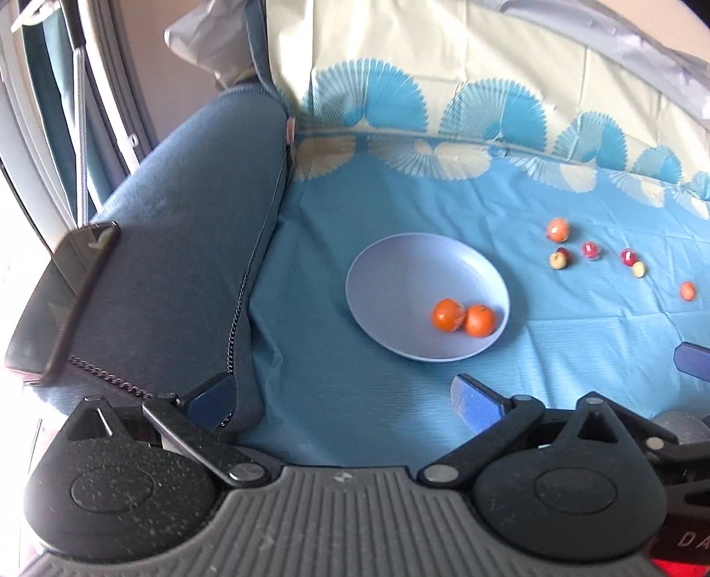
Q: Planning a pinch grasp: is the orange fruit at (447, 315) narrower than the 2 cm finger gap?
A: no
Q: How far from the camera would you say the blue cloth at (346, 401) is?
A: 31.3 cm
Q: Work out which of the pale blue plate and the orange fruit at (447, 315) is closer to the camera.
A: the orange fruit
